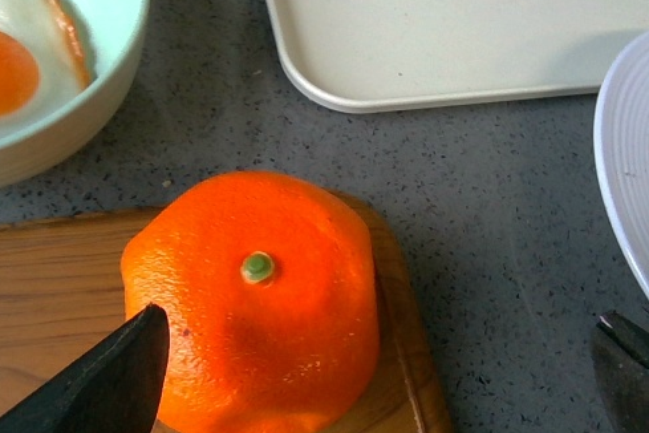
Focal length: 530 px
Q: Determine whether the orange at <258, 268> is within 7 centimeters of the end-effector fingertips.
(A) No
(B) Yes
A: (B) Yes
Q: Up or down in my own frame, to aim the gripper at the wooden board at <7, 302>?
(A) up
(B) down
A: (B) down
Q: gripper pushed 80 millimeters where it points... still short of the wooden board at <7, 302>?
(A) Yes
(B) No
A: (B) No
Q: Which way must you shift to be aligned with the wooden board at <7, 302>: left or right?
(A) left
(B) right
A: (A) left
